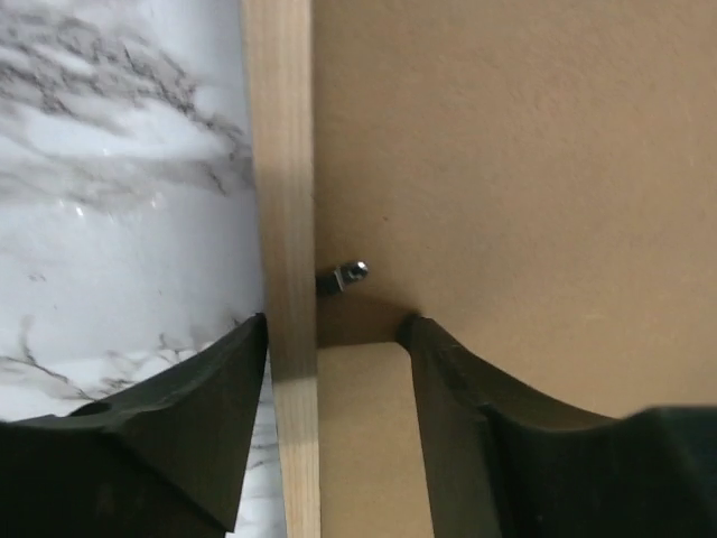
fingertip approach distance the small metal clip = 1.1 cm.
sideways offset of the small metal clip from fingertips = Right 0.3 cm.
